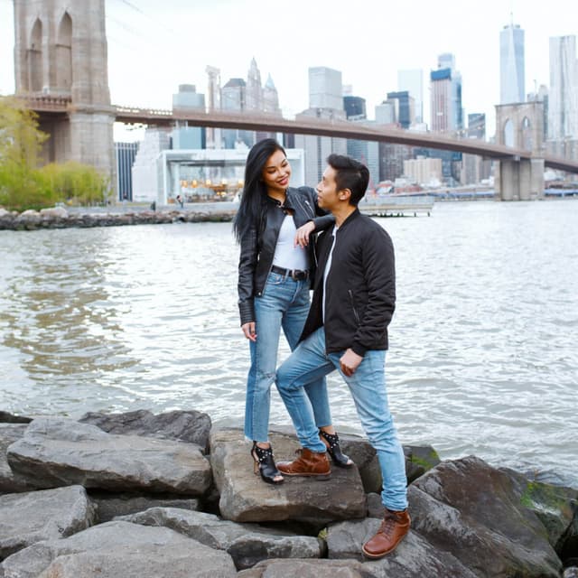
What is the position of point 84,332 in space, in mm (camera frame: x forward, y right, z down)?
(8078, -1994, 427)

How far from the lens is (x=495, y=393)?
559cm

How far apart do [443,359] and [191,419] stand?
10.7ft

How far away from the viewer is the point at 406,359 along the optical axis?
6648 mm

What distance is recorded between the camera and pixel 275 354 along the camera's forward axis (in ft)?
9.61

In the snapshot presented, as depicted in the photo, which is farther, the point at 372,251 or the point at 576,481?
the point at 576,481

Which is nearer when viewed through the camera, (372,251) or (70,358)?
(372,251)

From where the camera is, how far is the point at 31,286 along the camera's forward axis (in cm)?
1221

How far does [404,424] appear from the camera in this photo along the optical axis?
4.82 m

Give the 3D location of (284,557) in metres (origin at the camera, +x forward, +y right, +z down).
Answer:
(2.49, -0.01, 0.81)

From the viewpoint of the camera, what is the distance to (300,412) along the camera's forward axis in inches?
113

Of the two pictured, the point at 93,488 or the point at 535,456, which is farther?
the point at 535,456

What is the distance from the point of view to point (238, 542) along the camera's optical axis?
251 cm

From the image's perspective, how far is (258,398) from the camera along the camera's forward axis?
2922 millimetres

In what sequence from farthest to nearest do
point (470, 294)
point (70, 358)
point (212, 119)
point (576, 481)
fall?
point (212, 119) → point (470, 294) → point (70, 358) → point (576, 481)

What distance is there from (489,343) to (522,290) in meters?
4.81

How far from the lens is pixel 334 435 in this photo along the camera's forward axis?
9.85 feet

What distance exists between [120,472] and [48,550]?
64 centimetres

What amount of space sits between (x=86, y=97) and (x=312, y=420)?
137 ft

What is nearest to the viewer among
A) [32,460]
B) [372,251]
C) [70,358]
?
[372,251]

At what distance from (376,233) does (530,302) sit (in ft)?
27.9

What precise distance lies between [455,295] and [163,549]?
928cm

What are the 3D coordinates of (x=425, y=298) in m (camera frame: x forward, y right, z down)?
(10.95, 1.81, 0.13)
